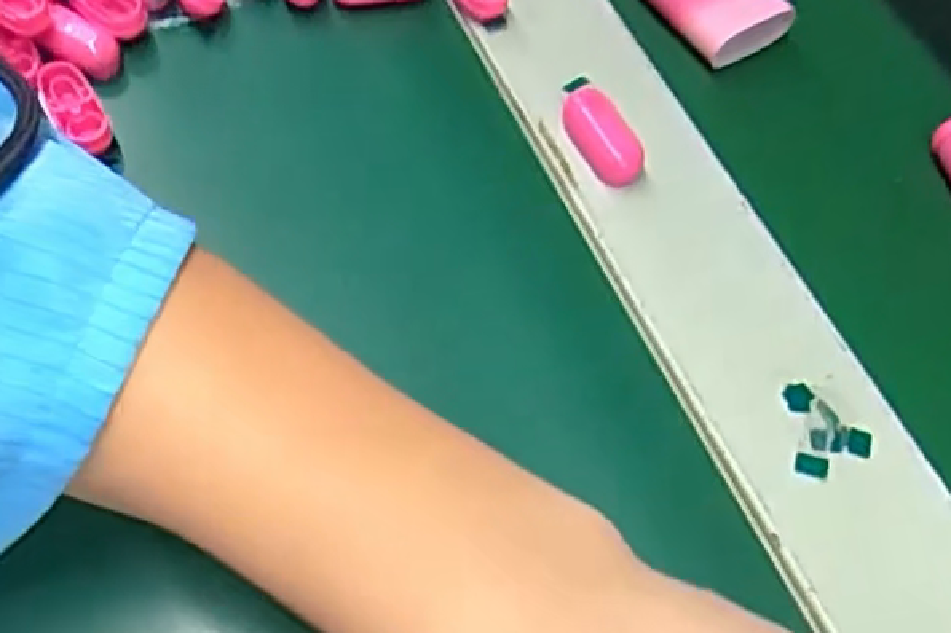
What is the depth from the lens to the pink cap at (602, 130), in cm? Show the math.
Edges: (568, 91), (635, 183)
True size across the line of sight ≈ 3.5 cm
Apparent size = √((635 − 568)² + (183 − 91)²) = 114 px
Focal length ≈ 1000 px
Depth = focal length × true size ÷ apparent size = 1000 × 3.5 ÷ 114 = 30.7 cm
